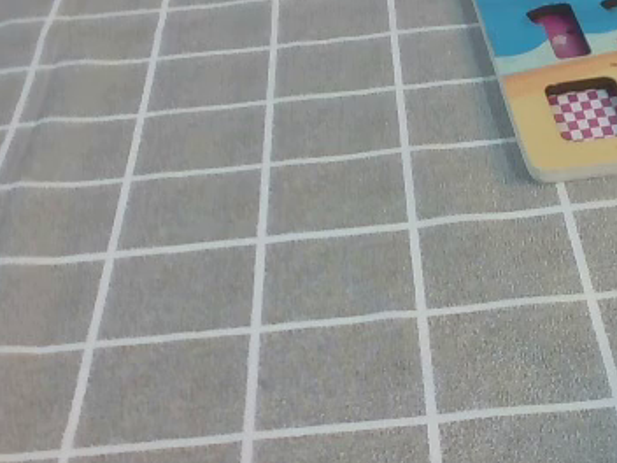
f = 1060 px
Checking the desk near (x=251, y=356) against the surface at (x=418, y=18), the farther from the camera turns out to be the surface at (x=418, y=18).
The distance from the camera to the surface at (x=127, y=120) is 15.5 inches.
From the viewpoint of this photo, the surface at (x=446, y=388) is 10.8 inches away.
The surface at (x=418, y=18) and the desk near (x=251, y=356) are 7.2 inches apart.
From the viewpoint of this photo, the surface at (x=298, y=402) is 10.9 inches away.
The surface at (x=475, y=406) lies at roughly 10.5 inches from the camera.
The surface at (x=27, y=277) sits 13.1 inches from the camera.
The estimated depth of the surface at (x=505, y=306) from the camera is 11.5 inches.
